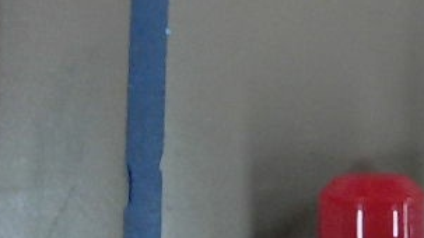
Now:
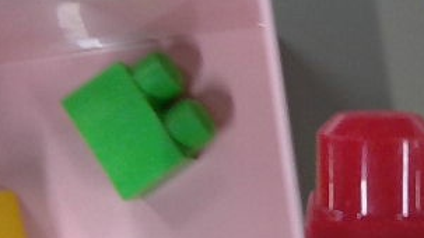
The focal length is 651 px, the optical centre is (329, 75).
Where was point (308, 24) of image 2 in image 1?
out of view
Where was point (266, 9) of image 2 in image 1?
out of view
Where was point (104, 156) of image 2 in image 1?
out of view
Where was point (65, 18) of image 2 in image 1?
out of view
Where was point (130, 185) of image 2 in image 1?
out of view
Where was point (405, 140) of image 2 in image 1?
moved
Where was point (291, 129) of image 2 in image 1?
out of view
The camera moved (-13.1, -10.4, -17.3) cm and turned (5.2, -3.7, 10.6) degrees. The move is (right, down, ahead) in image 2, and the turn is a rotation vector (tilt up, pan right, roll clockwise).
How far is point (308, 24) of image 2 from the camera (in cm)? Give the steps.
In image 1: out of view, so can't triangulate
Depth by eye ≈ 37.6 cm
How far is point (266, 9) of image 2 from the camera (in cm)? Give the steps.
In image 1: out of view, so can't triangulate
Depth by eye ≈ 26.9 cm
